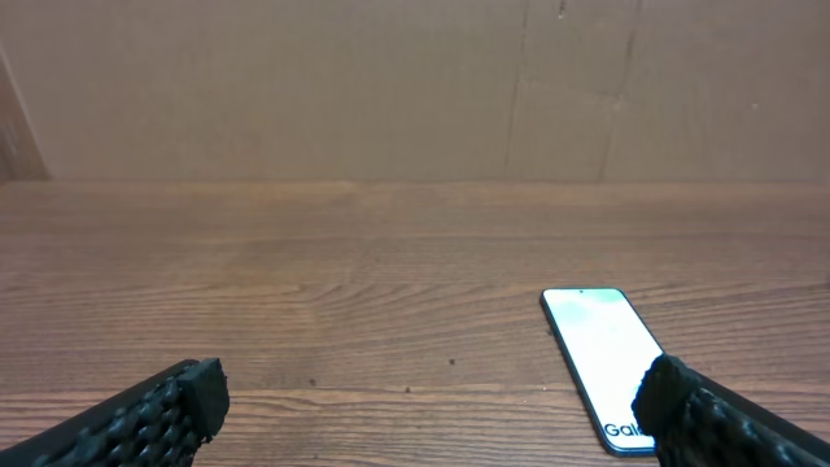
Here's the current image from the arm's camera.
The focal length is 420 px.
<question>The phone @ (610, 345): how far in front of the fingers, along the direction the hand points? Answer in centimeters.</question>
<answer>Around 18.2 cm to go.</answer>
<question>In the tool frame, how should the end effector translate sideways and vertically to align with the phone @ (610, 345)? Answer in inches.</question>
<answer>The gripper should go 5.9 in to the right and 5.8 in down.</answer>
